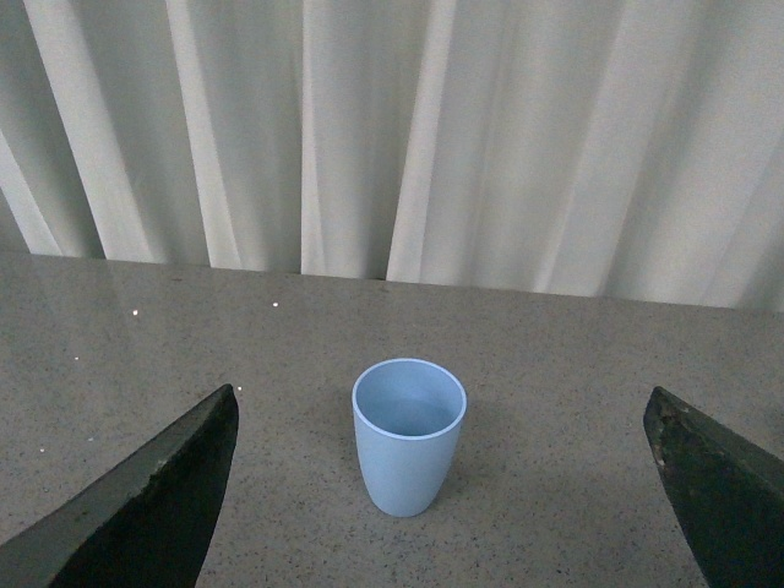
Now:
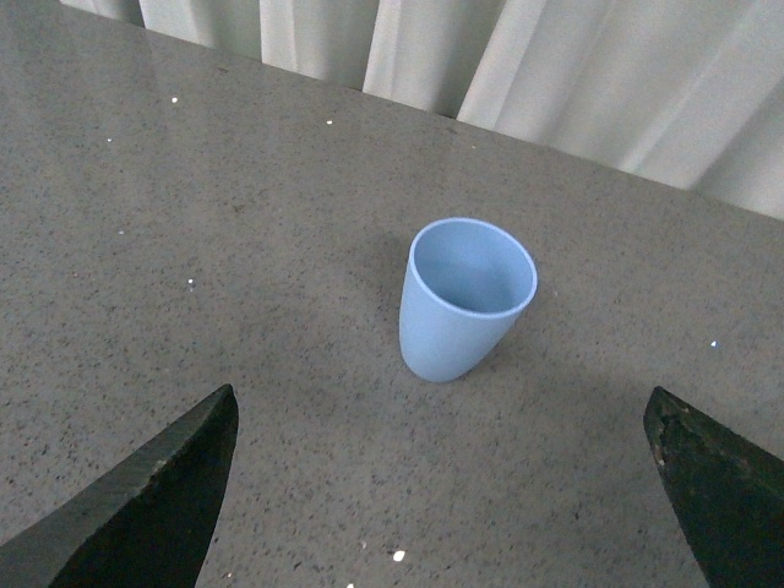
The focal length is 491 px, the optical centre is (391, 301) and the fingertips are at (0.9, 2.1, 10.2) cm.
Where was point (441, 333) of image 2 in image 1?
[397, 463]
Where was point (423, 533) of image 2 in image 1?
out of view
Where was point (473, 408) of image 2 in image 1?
[448, 535]
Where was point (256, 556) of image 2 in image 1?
out of view
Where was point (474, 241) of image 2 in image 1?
[408, 376]
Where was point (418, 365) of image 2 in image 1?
[386, 503]
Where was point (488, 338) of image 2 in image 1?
[439, 457]
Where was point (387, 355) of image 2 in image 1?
[357, 501]
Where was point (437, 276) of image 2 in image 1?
[383, 413]
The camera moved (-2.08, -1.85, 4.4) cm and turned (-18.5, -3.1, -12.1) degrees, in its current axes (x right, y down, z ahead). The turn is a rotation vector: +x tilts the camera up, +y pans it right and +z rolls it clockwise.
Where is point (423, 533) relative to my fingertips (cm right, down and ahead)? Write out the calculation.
Match in image 1: out of view, so can't triangulate
Depth by eye ≈ 29.2 cm
Right of the camera = (x − centre x) × depth ÷ focal length = (423 − 391) × 29.2 ÷ 491 = 1.9 cm
Down from the camera = (y − centre y) × depth ÷ focal length = (533 − 301) × 29.2 ÷ 491 = 13.8 cm
Offset = (right, down, depth) − fingertips = (1.9, 13.8, 29.2) − (0.9, 2.1, 10.2) = (1.0, 11.7, 19.0) cm
Between the fingers? no
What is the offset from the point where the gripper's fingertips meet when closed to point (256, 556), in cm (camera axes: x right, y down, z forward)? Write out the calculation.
Match in image 1: out of view, so can't triangulate
Depth by eye ≈ 27.1 cm
Right of the camera ≈ -7.5 cm
Down from the camera ≈ 14.3 cm
Offset = (right, down, depth) − fingertips = (-7.5, 14.3, 27.1) − (0.9, 2.1, 10.2) = (-8.4, 12.2, 16.9) cm
Between the fingers? no
